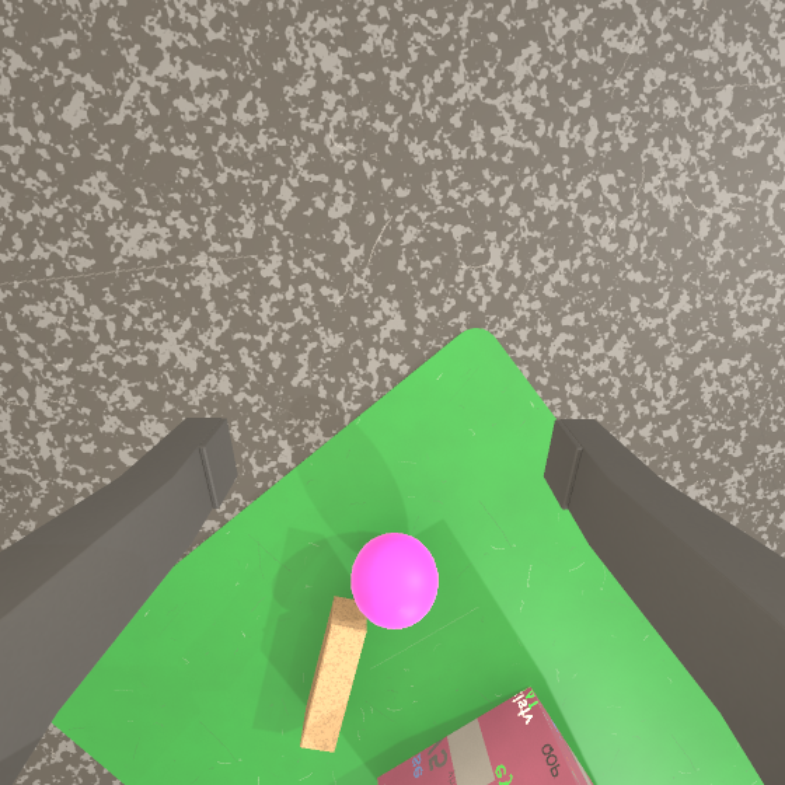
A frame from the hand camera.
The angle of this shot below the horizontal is 81°.
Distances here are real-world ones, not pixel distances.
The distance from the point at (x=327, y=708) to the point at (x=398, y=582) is 0.088 metres.
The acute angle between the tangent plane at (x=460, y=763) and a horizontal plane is 90°.
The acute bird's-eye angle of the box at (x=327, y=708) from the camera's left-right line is 76°.
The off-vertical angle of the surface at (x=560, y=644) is 90°.
